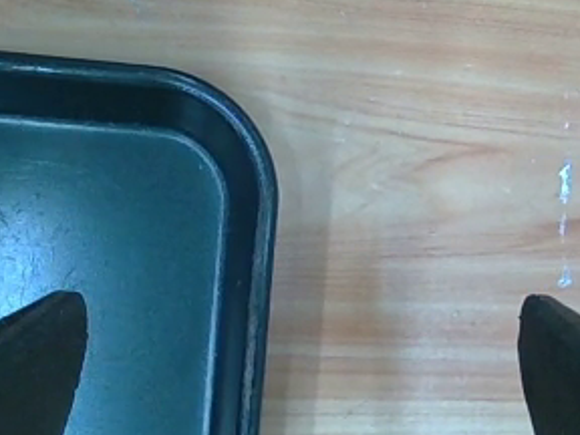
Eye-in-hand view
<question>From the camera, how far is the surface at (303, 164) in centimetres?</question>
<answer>25.3 cm</answer>
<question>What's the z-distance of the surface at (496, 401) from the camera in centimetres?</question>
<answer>25.2 cm</answer>
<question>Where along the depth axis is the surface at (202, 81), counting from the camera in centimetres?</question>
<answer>22.9 cm</answer>
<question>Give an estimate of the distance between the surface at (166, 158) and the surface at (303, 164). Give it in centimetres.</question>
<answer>4.3 cm</answer>
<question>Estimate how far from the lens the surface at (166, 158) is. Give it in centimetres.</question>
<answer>25.0 cm</answer>
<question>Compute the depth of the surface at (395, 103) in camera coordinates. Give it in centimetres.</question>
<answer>25.4 cm</answer>
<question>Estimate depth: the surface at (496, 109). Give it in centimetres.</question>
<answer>25.5 cm</answer>
